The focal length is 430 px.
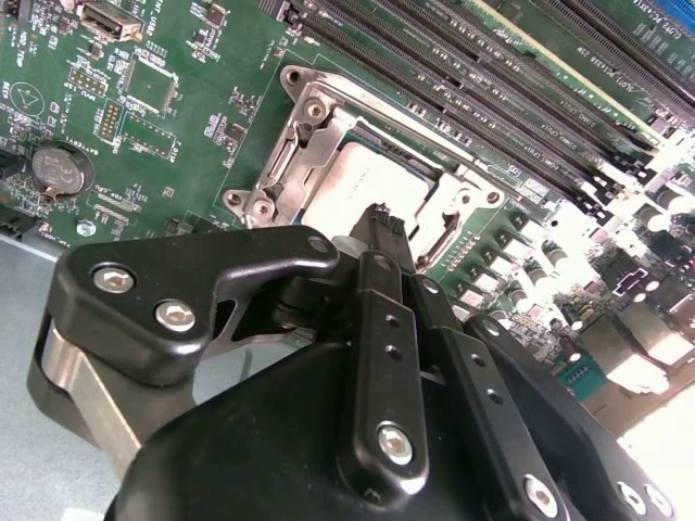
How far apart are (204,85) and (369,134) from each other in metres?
0.06

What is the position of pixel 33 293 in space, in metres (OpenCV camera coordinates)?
(-0.128, 0.015, 0.174)

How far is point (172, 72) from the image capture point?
15.7 centimetres

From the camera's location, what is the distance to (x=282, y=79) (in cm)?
15.7

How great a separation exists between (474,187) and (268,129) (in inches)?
3.34

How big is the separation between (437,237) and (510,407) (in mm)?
108

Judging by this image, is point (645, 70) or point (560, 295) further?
point (560, 295)

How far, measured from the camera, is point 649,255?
195 mm

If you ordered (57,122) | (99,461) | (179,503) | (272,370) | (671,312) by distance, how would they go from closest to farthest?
1. (179,503)
2. (272,370)
3. (99,461)
4. (57,122)
5. (671,312)

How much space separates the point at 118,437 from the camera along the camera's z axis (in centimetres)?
6.6

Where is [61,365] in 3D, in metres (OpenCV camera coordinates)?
(-0.049, 0.019, 0.074)

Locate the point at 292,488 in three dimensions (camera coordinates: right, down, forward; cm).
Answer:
(-0.7, 3.2, 5.9)

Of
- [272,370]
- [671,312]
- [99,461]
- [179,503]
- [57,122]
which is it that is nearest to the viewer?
[179,503]

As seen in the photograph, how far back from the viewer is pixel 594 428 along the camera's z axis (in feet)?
0.31

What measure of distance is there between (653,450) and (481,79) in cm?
18.0

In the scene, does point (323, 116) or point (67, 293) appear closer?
point (67, 293)

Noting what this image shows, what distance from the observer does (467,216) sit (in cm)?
18.1

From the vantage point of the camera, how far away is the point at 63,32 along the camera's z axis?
0.15m

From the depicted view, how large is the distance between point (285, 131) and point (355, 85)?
31mm

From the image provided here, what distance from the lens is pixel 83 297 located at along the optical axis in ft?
0.22

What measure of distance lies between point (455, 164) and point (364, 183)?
0.124ft

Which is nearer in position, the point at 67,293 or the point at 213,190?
the point at 67,293

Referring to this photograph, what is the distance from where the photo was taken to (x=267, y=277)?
101 mm
